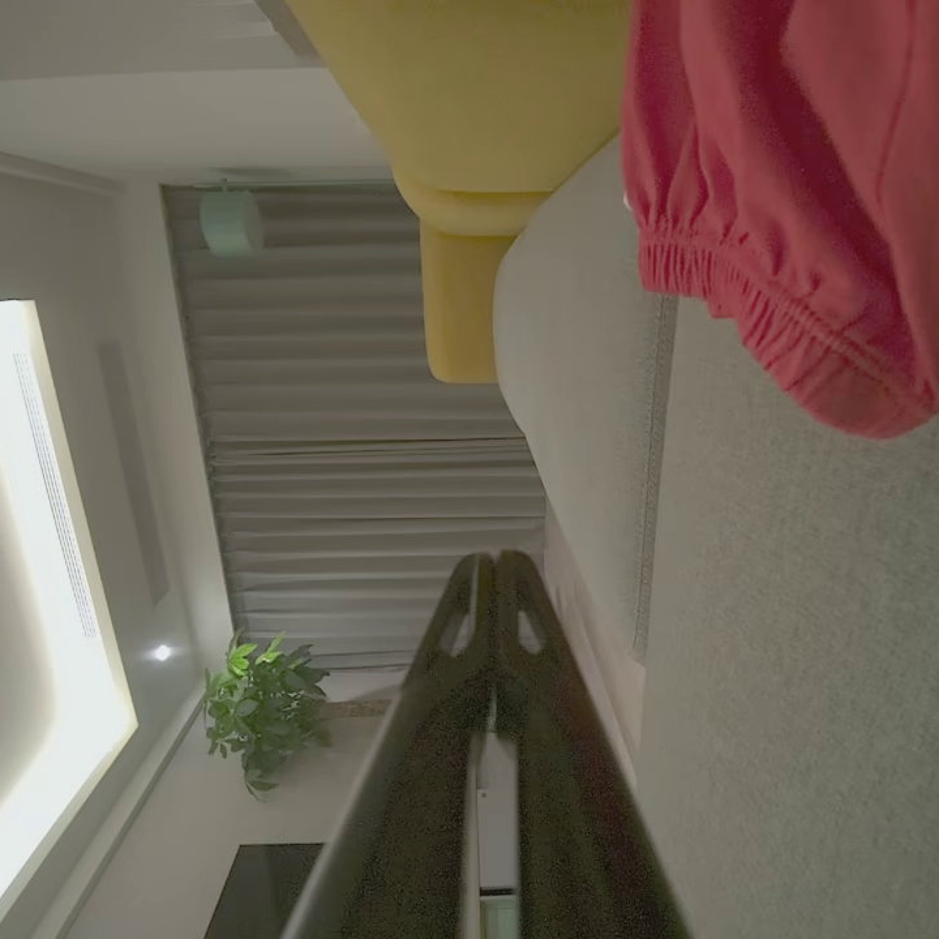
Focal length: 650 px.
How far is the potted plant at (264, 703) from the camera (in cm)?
362.5
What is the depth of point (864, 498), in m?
0.189
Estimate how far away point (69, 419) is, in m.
3.031
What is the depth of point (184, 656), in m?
4.139
